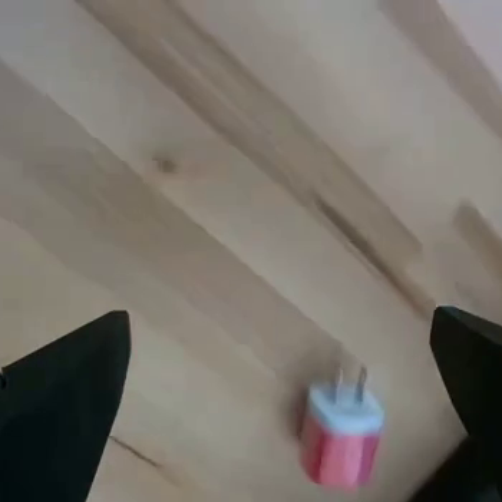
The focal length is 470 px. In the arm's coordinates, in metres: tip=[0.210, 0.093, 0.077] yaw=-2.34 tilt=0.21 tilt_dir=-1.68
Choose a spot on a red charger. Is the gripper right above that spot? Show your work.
Red charger: at (343, 420)
Spot straight below the gripper: (239, 253)
Error right in the image ≈ 0.040 m
Error up in the image ≈ -0.069 m
Image right, in the arm's axes = (cos(yaw), sin(yaw)) = (cos(-2.34), sin(-2.34)) = (-0.696, -0.718)
Image up, in the arm's axes = (-sin(yaw), cos(yaw)) = (0.718, -0.696)
Move = error right × image right + error up × image up = 0.040 × (-0.696, -0.718) + (-0.069) × (0.718, -0.696) = (-0.077, 0.019) m
Goal = tip + move = (0.210, 0.093) + (-0.077, 0.019) = (0.133, 0.112) m
Length of the move = √((-0.077)² + 0.019²) = 0.079 m
Lined up (within 0.02 m)? 0.079 ≥ 0.02, so no
